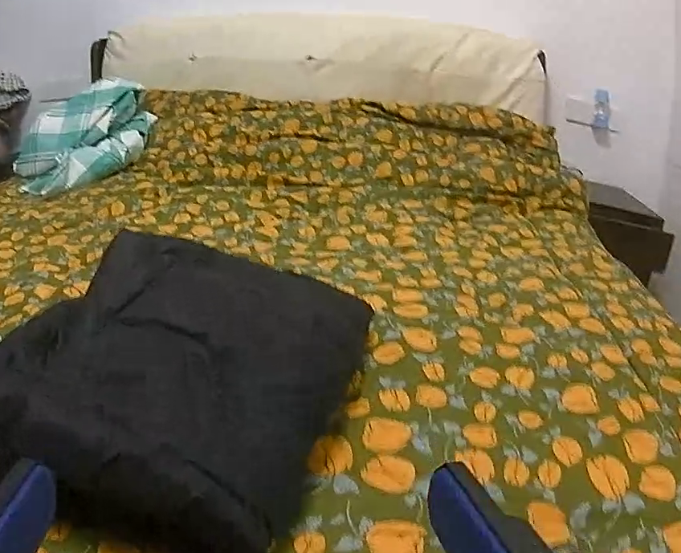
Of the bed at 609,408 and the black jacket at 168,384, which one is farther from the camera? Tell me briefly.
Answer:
The bed, by depth.
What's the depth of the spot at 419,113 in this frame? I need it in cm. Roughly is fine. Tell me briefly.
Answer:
157 cm from the camera.
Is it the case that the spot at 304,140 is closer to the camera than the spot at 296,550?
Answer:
No.
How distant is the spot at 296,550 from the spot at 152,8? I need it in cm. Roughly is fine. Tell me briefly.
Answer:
Best guess: 205 cm.
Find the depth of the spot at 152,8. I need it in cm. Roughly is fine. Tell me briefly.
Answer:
Roughly 172 cm from the viewpoint.
